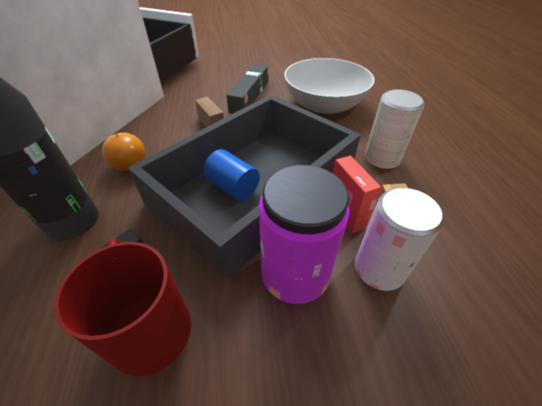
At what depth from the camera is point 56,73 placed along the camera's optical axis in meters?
0.469

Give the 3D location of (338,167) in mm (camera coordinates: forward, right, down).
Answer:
(413, 95, -50)

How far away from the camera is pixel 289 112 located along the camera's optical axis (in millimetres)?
543

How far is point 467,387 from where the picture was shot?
29.8cm

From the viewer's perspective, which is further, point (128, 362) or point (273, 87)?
point (273, 87)

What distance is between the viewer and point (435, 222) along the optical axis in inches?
11.40

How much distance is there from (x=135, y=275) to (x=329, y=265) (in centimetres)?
21.3

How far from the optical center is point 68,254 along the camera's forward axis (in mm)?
405

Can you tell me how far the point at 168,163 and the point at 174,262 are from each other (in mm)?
154

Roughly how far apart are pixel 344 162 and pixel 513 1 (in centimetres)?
165.9

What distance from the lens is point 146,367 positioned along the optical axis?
0.947 ft

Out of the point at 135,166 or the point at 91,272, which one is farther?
the point at 135,166

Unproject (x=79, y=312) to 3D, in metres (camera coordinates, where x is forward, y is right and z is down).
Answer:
(0.272, -0.178, 0.102)

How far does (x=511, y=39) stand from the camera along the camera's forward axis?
3.311 ft

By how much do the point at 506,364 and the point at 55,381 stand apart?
0.473 metres

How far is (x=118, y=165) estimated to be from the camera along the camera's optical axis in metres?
0.492

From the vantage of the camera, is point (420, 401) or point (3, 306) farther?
point (3, 306)
